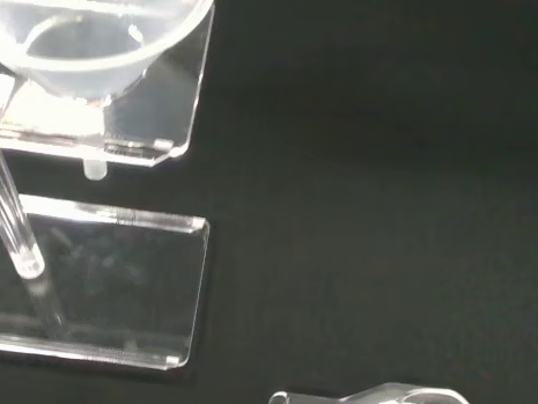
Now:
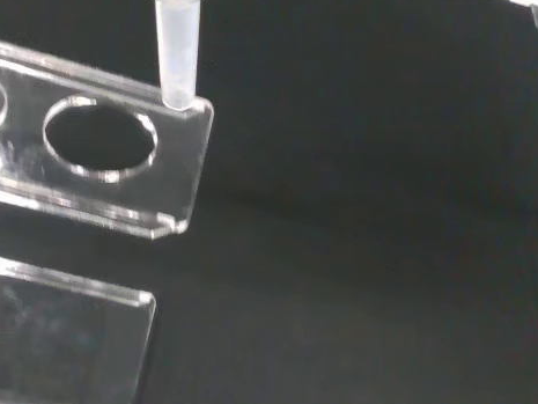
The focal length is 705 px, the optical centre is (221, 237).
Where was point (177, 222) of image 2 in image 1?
[176, 146]
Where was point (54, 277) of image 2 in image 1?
[100, 211]
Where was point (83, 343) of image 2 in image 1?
[138, 277]
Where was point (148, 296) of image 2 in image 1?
[201, 222]
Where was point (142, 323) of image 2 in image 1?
[197, 251]
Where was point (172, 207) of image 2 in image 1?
[172, 131]
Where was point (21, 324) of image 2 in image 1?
[74, 264]
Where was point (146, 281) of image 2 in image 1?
[201, 203]
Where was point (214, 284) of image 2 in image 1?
[273, 200]
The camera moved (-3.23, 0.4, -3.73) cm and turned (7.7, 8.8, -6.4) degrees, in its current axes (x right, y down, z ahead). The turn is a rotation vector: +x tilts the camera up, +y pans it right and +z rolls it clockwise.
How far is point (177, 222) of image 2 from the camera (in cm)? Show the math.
In image 1: (176, 146)
Lens distortion: small
With the camera's turn undone = (176, 146) rotated by (-7.7, -8.8, 6.4) degrees = (72, 230)
Disparity in x = 72 - 177 = -105 px
Pixels from centre = 72 - 221 = -149 px
Depth = (focal length * move right - pixels from centre * move ahead) / disparity = (705 * (-3.23) - (-149) * (-3.73)) / (-105) = (-2277.15 - 555.77) / (-105) = -2832.92 / (-105) = 27.0 cm
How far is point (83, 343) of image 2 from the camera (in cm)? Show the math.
In image 1: (138, 277)
Lens distortion: small
With the camera's turn undone = (138, 277) rotated by (-7.7, -8.8, 6.4) degrees = (13, 360)
Disparity in x = 13 - 83 = -70 px
Pixels from centre = 13 - 221 = -208 px
Depth = (focal length * move right - pixels from centre * move ahead) / disparity = (705 * (-3.23) - (-208) * (-3.73)) / (-70) = (-2277.15 - 775.84) / (-70) = -3052.99 / (-70) = 43.6 cm
